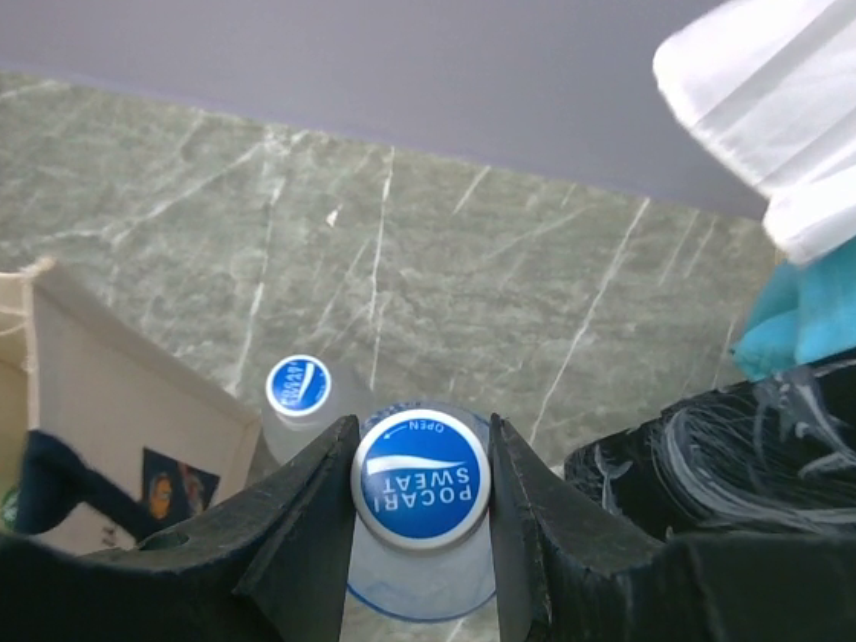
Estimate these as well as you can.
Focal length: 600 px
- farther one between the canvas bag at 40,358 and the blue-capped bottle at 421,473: the canvas bag
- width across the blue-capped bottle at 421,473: 0.026 meters
